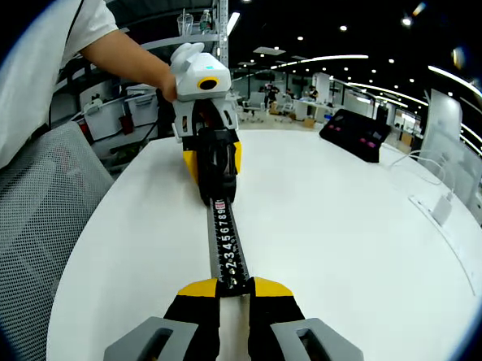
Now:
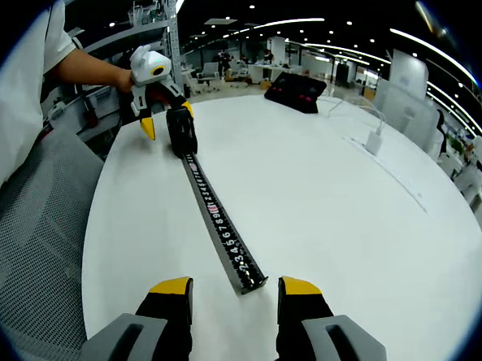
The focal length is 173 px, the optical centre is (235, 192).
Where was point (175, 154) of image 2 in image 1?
[200, 198]
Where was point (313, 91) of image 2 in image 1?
[376, 136]
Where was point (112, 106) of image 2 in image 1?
[151, 117]
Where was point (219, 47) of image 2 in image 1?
[266, 78]
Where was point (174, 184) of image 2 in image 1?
[186, 253]
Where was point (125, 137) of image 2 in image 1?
[148, 155]
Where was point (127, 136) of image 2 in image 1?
[151, 153]
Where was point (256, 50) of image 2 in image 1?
[301, 86]
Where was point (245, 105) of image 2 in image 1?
[297, 142]
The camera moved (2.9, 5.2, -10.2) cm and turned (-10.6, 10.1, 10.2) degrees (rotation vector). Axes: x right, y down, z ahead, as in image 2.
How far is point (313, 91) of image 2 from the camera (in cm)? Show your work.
Match in image 1: (376, 136)
Lens distortion: too large to triangulate
Estimated depth ≈ 46.1 cm
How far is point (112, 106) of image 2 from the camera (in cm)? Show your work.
Match in image 1: (151, 117)
Lens distortion: too large to triangulate
Estimated depth ≈ 97.6 cm
